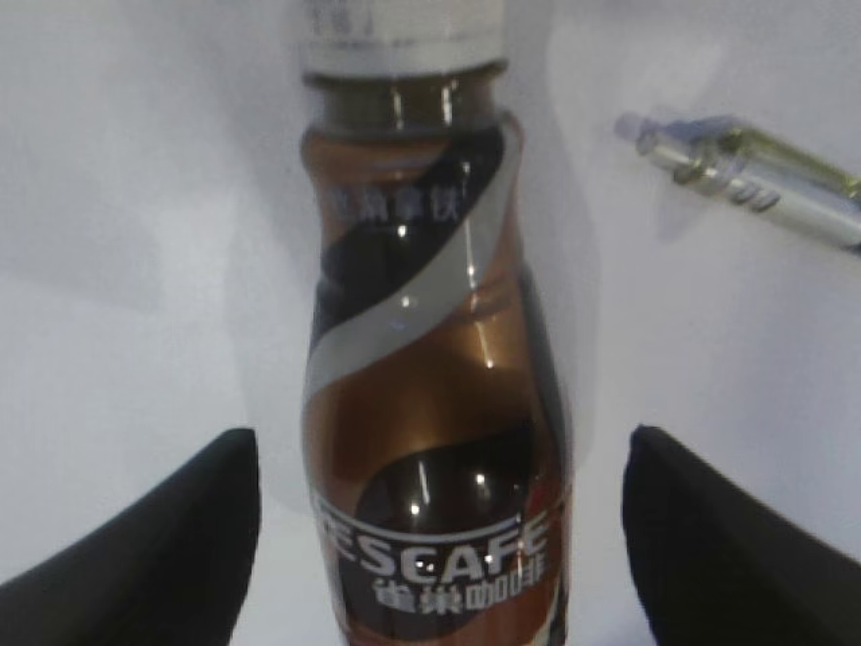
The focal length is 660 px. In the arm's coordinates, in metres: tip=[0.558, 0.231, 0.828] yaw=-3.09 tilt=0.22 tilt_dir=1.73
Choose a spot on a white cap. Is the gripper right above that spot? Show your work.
White cap: pixel (405, 32)
Where the gripper would land: (444, 475)
Gap right in the image ≈ -0.006 m
Gap up in the image ≈ 0.073 m
Image right, in the arm's axes = (cos(yaw), sin(yaw)) = (cos(-3.09), sin(-3.09)) = (-0.999, -0.052)
Image up, in the arm's axes = (-sin(yaw), cos(yaw)) = (0.052, -0.999)
Move = gap right × image right + gap up × image up = -0.006 × (-0.999, -0.052) + 0.073 × (0.052, -0.999) = (0.010, -0.073) m
Goal = tip + move = (0.558, 0.231) + (0.010, -0.073) = (0.568, 0.158) m
Length of the move = √(0.010² + (-0.073)²) = 0.074 m
Lined up (within 0.02 m)? 0.074 ≥ 0.02, so no
